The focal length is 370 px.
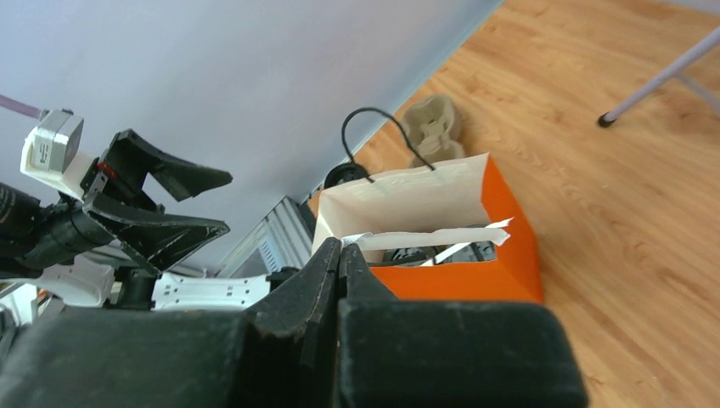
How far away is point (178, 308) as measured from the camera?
1.938 feet

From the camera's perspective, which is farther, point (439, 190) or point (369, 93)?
point (369, 93)

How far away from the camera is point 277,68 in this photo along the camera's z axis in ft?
2.308

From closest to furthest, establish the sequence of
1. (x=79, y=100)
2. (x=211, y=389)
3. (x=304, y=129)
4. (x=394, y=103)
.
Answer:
(x=211, y=389), (x=79, y=100), (x=304, y=129), (x=394, y=103)

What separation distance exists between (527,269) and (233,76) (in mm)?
588

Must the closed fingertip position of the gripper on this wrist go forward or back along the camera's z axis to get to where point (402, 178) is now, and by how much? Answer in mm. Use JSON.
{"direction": "forward", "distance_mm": 268}

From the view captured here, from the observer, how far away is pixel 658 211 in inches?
19.04

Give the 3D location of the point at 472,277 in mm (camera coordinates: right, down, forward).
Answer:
(114, 74, 358)

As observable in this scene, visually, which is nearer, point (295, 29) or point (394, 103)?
point (295, 29)

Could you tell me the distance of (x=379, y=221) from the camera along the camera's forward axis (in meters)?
0.517

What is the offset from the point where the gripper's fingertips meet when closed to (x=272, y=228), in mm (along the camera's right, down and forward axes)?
(-199, 46, 749)

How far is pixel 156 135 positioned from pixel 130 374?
2.465 feet

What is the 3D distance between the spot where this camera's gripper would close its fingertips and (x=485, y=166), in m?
0.249

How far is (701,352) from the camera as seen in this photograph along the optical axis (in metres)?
0.413

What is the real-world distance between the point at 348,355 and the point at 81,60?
714 mm

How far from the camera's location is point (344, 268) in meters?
0.108

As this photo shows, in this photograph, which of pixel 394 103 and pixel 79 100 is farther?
pixel 394 103

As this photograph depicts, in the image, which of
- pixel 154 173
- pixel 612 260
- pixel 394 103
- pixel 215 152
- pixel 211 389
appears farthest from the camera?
pixel 394 103

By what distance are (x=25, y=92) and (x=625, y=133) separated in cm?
91.2

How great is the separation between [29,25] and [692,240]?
3.054 ft

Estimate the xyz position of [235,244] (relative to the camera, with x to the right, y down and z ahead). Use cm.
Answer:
(-31.1, 10.9, 93.7)

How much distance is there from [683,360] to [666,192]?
212mm

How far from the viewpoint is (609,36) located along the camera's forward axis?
2.012 feet

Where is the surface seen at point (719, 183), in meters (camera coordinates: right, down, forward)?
(0.463, -0.024, 0.461)

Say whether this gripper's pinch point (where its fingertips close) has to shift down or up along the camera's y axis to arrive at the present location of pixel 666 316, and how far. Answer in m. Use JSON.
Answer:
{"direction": "down", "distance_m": 0.122}

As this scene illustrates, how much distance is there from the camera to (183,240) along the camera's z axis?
0.359 metres

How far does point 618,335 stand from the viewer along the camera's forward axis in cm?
45.8
